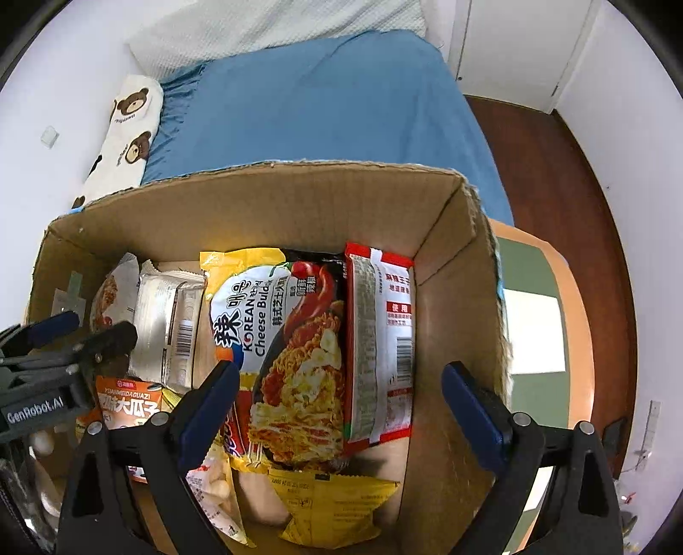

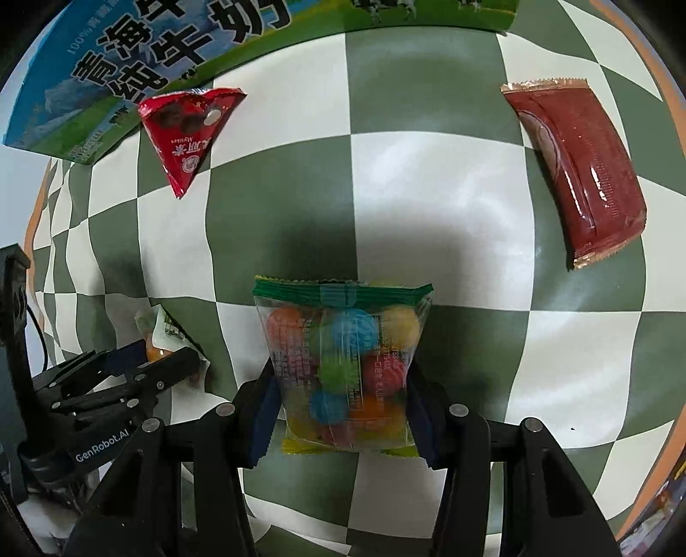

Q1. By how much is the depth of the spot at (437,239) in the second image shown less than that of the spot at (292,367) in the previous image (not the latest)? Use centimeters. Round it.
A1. 4 centimeters

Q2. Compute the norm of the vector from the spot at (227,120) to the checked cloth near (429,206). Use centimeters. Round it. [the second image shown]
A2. Approximately 12 centimeters

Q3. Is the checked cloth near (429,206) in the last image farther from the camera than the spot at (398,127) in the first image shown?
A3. No

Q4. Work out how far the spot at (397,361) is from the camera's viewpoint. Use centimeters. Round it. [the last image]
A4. Approximately 10 centimeters

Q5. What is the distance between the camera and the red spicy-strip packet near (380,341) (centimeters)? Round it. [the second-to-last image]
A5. Approximately 17 centimeters

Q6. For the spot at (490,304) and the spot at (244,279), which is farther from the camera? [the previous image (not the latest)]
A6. The spot at (244,279)

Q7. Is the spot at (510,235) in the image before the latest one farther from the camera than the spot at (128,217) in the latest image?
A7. Yes

